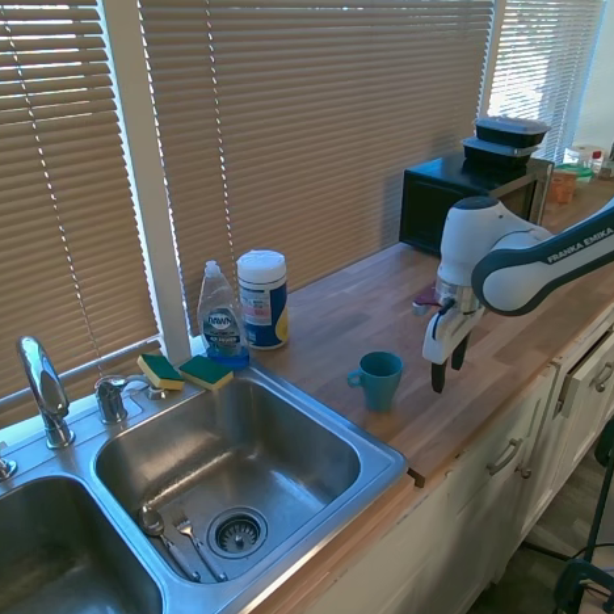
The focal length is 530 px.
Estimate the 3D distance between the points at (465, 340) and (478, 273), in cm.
26.4
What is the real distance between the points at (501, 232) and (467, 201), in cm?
7.2
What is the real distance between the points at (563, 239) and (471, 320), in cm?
29.1
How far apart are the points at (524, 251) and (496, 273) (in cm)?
4.6
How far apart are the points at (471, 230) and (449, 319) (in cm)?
14.7
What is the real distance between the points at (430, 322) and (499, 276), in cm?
16.3
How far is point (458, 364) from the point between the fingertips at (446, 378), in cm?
4.3
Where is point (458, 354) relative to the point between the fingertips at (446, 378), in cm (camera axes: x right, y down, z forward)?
2.5, -4.4, 1.0
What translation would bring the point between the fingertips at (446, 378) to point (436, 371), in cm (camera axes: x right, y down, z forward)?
-3.5, -1.9, -6.1
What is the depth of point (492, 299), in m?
0.741
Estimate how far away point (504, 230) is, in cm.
80.3
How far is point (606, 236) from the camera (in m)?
0.654
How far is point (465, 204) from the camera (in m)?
0.815
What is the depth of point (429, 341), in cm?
86.7
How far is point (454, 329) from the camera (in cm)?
89.0
